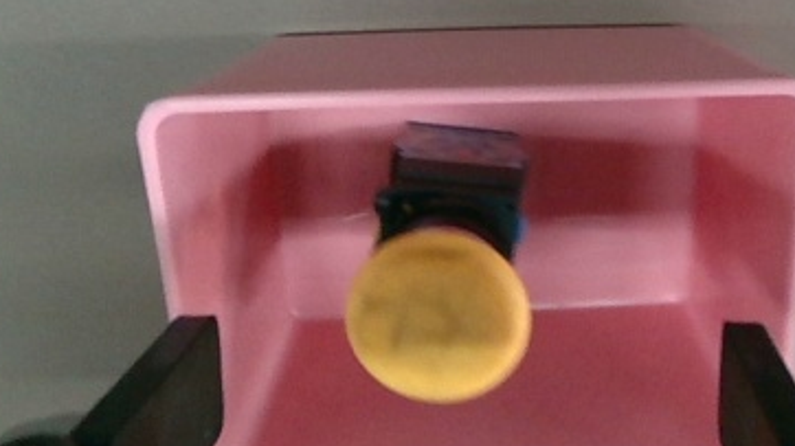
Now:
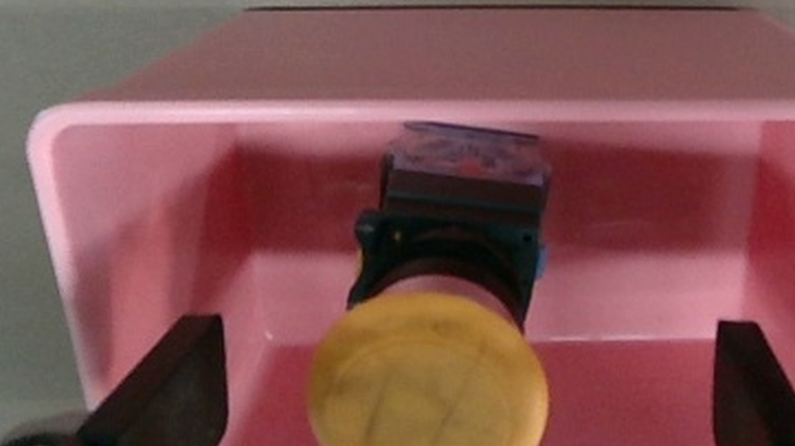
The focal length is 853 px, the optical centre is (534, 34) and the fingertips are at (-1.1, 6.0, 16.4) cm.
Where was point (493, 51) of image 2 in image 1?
[479, 58]
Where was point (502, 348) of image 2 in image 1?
[494, 270]
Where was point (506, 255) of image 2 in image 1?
[493, 218]
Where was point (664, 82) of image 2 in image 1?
[607, 73]
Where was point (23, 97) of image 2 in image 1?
[95, 113]
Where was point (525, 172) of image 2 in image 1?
[506, 159]
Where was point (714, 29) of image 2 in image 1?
[651, 38]
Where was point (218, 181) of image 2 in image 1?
[258, 172]
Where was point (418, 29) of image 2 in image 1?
[420, 45]
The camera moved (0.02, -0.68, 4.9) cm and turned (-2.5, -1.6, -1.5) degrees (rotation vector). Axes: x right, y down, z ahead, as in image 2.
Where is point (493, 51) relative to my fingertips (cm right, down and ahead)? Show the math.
Same point in image 1: (479, 58)
Lens distortion: small
Corrected for the turn = (479, 58) rotated by (2.5, 1.6, 1.5) degrees = (503, 20)
Parallax in y = 20 - 51 = -31 px
Pixels from centre = 20 - 34 = -14 px
Depth = (focal length * move down - pixels from centre * move ahead) / parallax = (853 * (-0.68) - (-14) * 4.9) / (-31) = (-580.04 - (-68.6)) / (-31) = -511.44 / (-31) = 16.5 cm
Right of the camera = (x - centre x) * depth / focal length = (493 - 534) * 16.5 / 853 = -0.8 cm
Down from the camera = (y - centre y) * depth / focal length = (51 - 34) * 16.5 / 853 = 0.3 cm
Offset = (right, down, depth) - fingertips = (-0.8, 0.3, 16.5) - (-1.1, 6.0, 16.4) = (0.3, -5.7, 0.1) cm
Would the fingertips close on that exact spot? no
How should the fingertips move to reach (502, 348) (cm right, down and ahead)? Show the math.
Same point in image 1: (494, 270)
Lens distortion: small
Corrected for the turn = (494, 270) rotated by (2.5, 1.6, 1.5) degrees = (513, 229)
Parallax in y = 229 - 348 = -119 px
Pixels from centre = 229 - 34 = 195 px
Depth = (focal length * move down - pixels from centre * move ahead) / parallax = (853 * (-0.68) - 195 * 4.9) / (-119) = (-580.04 - 955.5) / (-119) = -1535.54 / (-119) = 12.9 cm
Right of the camera = (x - centre x) * depth / focal length = (502 - 534) * 12.9 / 853 = -0.5 cm
Down from the camera = (y - centre y) * depth / focal length = (348 - 34) * 12.9 / 853 = 4.7 cm
Offset = (right, down, depth) - fingertips = (-0.5, 4.7, 12.9) - (-1.1, 6.0, 16.4) = (0.6, -1.3, -3.5) cm
Would the fingertips close on that exact spot? maybe
